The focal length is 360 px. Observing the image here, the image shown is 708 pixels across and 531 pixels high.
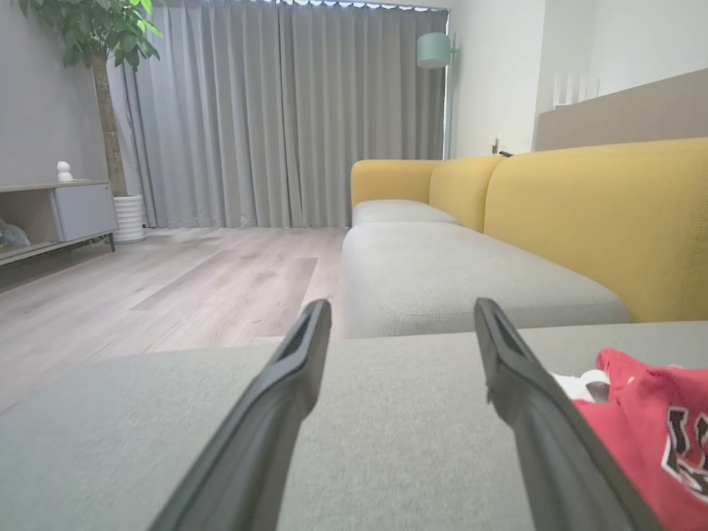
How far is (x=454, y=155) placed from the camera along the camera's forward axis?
10.900 ft

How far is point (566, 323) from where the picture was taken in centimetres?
68.3

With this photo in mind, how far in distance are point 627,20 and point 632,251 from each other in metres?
1.44

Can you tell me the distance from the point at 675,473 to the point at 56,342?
5.701ft

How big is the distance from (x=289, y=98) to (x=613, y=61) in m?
2.81

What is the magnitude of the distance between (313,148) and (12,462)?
144.44 inches

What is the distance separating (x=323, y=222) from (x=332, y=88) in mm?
1298

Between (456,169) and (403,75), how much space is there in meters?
1.92

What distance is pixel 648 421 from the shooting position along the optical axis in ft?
0.55

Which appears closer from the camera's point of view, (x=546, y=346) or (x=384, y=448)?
(x=384, y=448)

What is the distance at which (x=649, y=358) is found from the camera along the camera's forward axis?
377 mm

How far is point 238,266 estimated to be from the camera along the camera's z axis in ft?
7.67

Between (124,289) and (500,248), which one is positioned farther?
(124,289)

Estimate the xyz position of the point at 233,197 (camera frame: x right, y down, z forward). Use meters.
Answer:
(-1.192, -0.680, 3.802)

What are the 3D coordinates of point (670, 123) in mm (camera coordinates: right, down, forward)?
(965, -441, 982)

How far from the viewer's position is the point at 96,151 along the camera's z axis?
3201 mm

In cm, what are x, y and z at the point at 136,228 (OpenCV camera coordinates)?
(-174.8, -29.1, 312.0)

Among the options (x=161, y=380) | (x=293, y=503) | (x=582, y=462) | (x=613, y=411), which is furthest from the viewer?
(x=161, y=380)

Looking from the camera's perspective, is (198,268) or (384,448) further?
(198,268)

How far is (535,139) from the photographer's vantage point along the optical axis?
183.0 centimetres

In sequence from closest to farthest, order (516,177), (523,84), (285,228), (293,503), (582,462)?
(582,462) → (293,503) → (516,177) → (523,84) → (285,228)

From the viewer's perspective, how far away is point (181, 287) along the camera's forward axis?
195.0cm

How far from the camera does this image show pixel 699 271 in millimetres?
622
